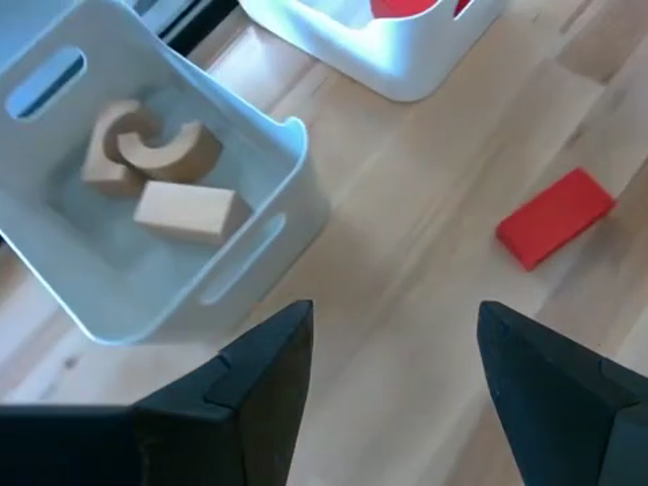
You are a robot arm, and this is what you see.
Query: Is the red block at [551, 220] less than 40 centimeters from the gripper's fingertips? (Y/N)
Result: Y.
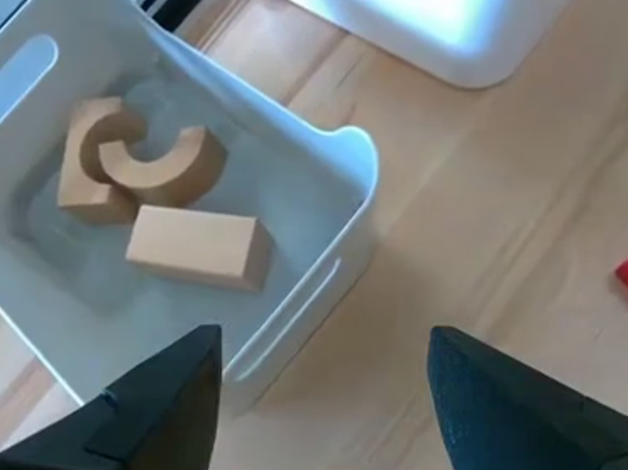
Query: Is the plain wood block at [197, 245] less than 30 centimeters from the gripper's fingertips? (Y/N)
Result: Y.
